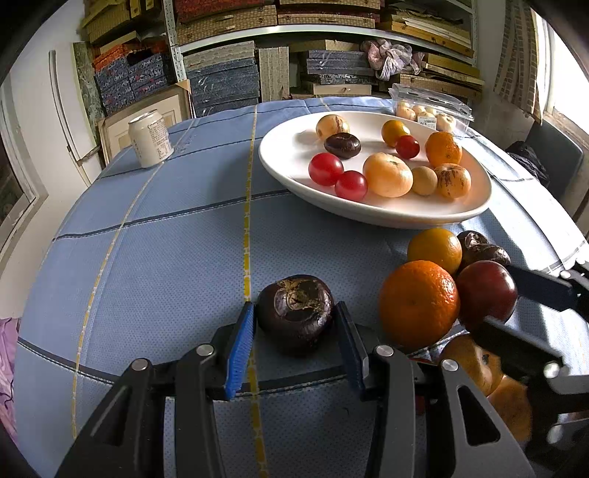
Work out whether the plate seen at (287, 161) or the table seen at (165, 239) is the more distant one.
the plate

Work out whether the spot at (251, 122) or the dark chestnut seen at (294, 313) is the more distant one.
the spot at (251, 122)

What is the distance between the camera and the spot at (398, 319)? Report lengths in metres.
roughly 0.098 metres

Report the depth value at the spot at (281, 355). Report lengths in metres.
roughly 0.118 metres

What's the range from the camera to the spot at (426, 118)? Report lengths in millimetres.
roughly 326 millimetres

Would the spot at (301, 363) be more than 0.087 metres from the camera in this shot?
yep

